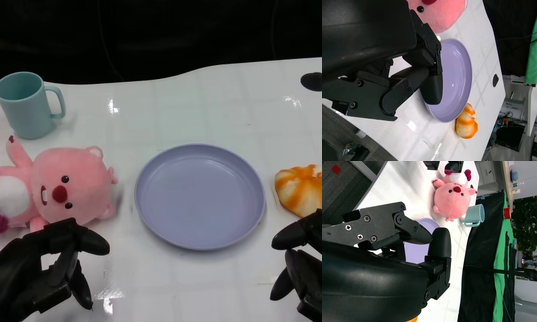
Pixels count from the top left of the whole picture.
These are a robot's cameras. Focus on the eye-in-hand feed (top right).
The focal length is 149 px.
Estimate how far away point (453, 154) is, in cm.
47.0
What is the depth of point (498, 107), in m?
0.745
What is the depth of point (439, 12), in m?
0.203
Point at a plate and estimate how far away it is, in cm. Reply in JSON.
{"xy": [457, 78], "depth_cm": 41.5}
